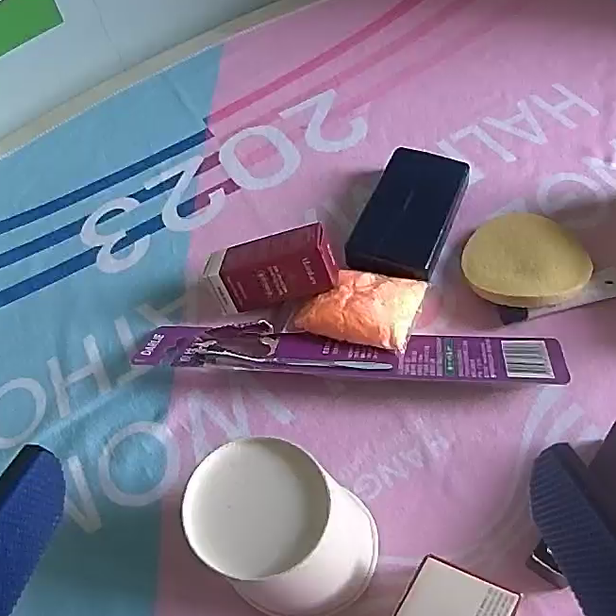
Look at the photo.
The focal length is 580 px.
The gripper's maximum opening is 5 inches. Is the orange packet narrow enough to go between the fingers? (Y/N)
Y
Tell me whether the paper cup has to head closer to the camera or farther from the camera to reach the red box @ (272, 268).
farther
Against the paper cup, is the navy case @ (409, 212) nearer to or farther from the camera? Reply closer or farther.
farther
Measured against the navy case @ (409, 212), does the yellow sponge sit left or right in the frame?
right
